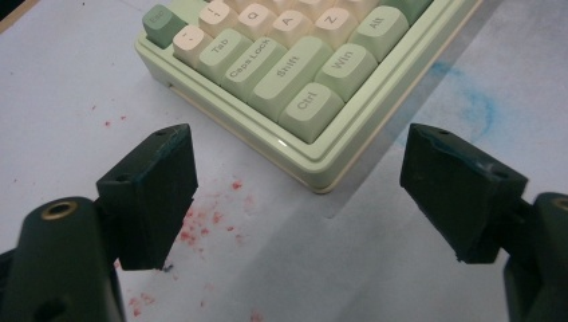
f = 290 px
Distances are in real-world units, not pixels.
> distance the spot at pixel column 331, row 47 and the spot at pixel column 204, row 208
About 9.5 centimeters apart.
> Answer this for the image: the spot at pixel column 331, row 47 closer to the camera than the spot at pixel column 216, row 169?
yes
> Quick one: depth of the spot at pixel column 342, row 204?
Roughly 12.3 centimeters.
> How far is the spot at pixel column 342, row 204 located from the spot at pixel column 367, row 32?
Estimated: 7.3 centimeters.
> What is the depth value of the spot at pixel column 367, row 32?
Maybe 12.0 centimeters.
